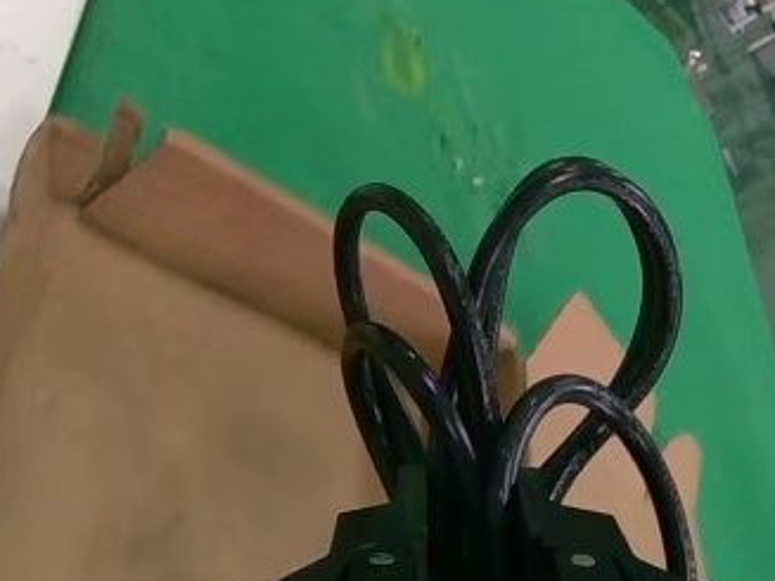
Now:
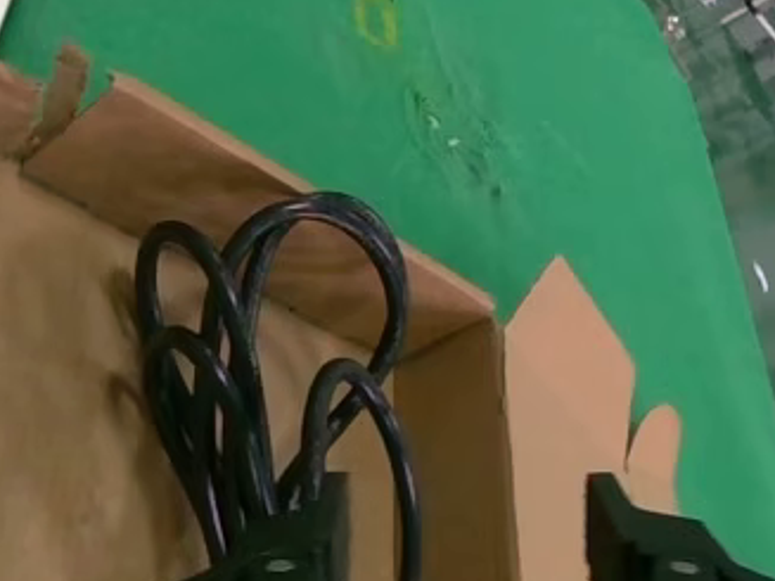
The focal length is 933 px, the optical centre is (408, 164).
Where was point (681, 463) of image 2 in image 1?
[701, 492]
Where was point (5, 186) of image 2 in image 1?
[66, 228]
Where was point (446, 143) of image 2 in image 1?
[471, 182]
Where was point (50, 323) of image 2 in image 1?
[106, 356]
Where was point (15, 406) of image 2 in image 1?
[75, 432]
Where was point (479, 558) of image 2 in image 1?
hidden
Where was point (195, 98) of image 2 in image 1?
[235, 144]
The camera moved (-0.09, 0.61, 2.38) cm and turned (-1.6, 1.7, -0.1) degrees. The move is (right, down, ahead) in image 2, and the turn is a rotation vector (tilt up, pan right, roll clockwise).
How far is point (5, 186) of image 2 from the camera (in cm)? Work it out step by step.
Same point in image 1: (66, 228)
Lens distortion: small
Corrected for the turn = (66, 228) rotated by (1.6, -1.7, 0.1) degrees = (35, 202)
Shift in x = 35 − 5 = 30 px
Pixels from centre = 35 − 408 = -373 px
Depth = (focal length × move right − pixels from centre × move ahead) / shift = (933 × (-0.09) − (-373) × 2.38) / 30 = (-83.97 − (-887.74)) / 30 = 803.77 / 30 = 26.8 cm
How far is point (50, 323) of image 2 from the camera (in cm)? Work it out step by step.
Same point in image 1: (106, 356)
Lens distortion: small
Corrected for the turn = (106, 356) rotated by (1.6, -1.7, 0.1) degrees = (77, 330)
Shift in x = 77 − 50 = 27 px
Pixels from centre = 77 − 408 = -331 px
Depth = (focal length × move right − pixels from centre × move ahead) / shift = (933 × (-0.09) − (-331) × 2.38) / 27 = (-83.97 − (-787.78)) / 27 = 703.81 / 27 = 26.1 cm
